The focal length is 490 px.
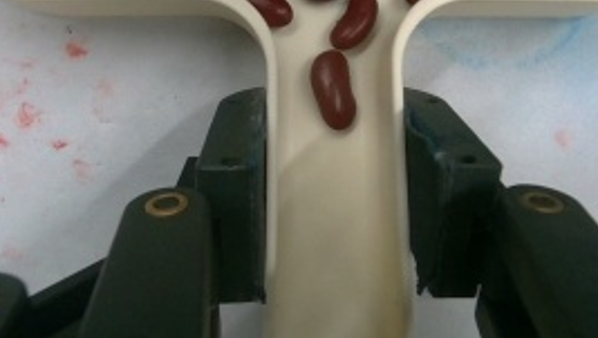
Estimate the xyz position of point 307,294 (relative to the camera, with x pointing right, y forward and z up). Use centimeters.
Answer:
(0.2, 9.6, -2.5)

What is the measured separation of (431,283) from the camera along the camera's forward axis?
69 mm

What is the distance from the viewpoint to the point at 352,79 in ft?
0.322

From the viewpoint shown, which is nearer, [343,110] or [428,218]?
[428,218]

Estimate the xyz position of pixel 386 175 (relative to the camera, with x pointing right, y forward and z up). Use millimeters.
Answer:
(17, 93, -1)

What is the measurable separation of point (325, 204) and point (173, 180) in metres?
0.035

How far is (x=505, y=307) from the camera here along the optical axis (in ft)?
0.188

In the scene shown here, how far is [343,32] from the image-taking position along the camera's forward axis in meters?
0.095

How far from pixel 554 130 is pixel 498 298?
0.070 m

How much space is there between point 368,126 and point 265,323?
42mm

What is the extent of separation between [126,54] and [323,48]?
4.4cm

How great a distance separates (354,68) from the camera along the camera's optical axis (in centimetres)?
9.8

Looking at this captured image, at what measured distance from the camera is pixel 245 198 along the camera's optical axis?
60mm

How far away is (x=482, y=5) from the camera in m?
0.087

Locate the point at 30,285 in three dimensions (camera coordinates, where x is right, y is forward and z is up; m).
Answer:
(-0.059, 0.106, -0.025)

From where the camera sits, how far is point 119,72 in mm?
108

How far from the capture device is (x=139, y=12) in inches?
3.53

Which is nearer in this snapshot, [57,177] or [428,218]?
[428,218]

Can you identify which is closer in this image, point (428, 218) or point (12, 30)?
point (428, 218)

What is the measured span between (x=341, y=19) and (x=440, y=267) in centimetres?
5.4

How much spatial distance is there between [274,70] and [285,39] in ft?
0.065
